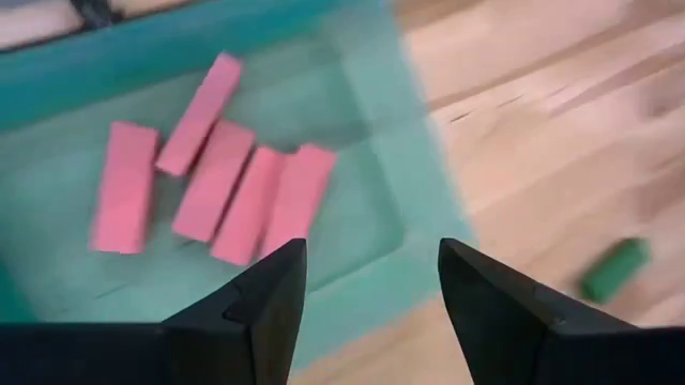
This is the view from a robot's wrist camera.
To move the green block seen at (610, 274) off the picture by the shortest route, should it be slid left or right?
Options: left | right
right
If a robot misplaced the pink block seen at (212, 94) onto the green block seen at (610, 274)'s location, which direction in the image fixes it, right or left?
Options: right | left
left
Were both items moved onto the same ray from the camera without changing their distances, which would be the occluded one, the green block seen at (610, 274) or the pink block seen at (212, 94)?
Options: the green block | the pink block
the green block
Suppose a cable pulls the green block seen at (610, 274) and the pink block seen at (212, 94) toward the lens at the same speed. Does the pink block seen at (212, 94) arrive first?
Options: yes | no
yes
